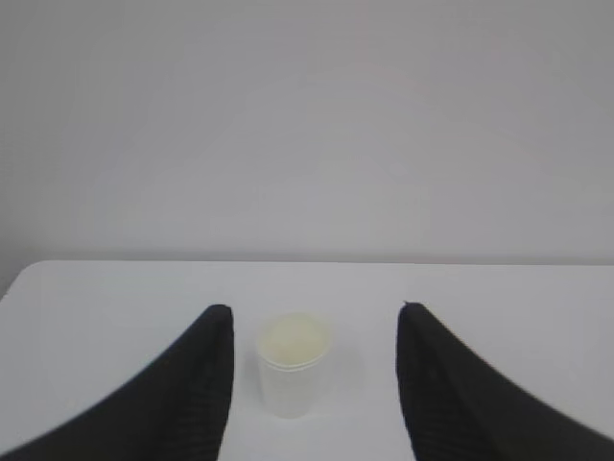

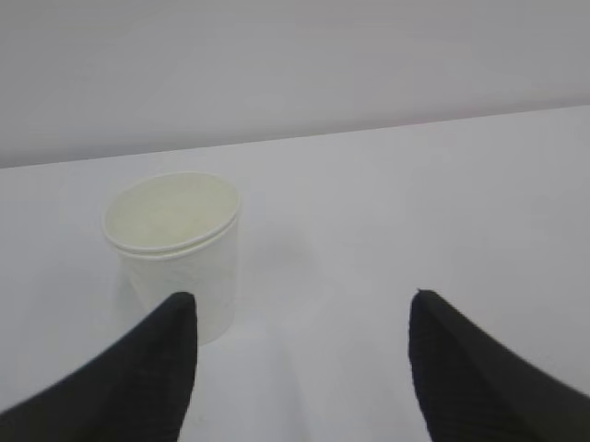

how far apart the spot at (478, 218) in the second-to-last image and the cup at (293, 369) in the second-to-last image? 41.1 centimetres.
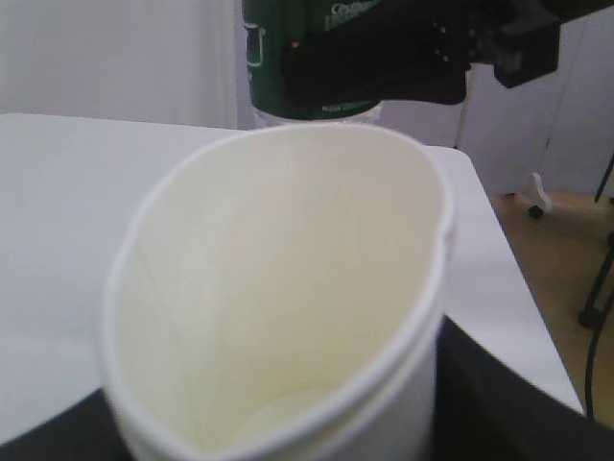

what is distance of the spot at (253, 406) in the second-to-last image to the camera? 23.8 centimetres.
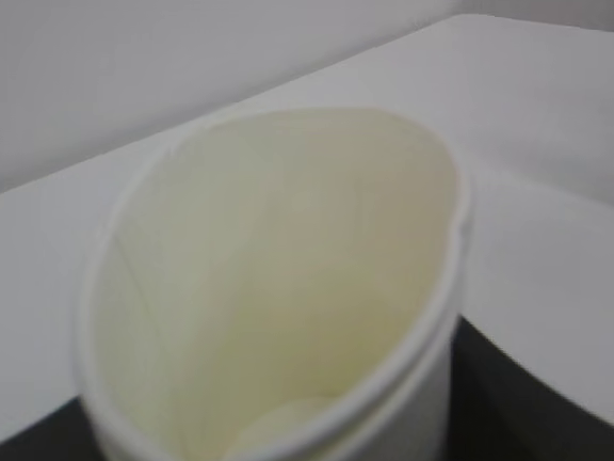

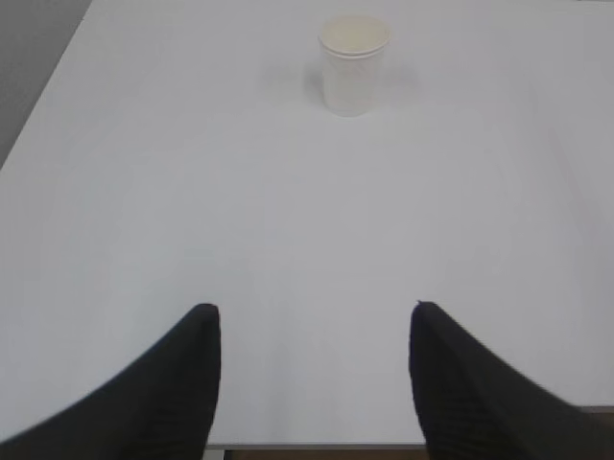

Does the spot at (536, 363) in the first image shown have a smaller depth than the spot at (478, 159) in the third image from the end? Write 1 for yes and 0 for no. 1
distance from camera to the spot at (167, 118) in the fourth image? 45.8 centimetres.
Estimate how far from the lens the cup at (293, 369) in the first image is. 42.4 centimetres.
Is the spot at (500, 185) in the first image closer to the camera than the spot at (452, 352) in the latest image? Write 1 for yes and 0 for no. 0
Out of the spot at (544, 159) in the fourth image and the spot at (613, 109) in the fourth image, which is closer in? The spot at (544, 159) in the fourth image.
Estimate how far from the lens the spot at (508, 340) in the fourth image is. 22.7 centimetres.
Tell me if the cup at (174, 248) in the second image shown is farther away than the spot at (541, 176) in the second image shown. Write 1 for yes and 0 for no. 0
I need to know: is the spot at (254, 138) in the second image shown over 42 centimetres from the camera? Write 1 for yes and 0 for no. 1
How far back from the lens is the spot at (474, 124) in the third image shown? 163.9 centimetres.
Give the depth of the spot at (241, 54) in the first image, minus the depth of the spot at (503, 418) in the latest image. 46.8 centimetres.
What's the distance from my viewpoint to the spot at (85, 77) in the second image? 44.0 centimetres.
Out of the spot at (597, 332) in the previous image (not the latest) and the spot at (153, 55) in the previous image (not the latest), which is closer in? The spot at (597, 332) in the previous image (not the latest).
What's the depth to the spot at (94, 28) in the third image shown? 76.2 centimetres.
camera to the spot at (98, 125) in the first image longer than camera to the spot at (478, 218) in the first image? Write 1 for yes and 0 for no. 0
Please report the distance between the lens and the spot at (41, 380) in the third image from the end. 24.4 centimetres.
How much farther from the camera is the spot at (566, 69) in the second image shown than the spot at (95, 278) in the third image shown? 23.6 centimetres.
